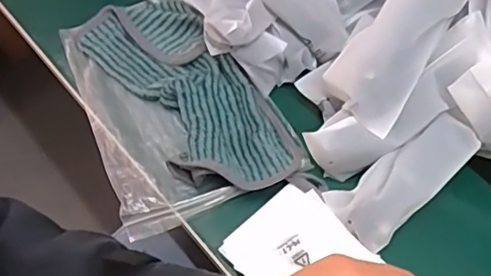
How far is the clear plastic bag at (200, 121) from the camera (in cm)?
43.9
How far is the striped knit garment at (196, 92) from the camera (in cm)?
43.7
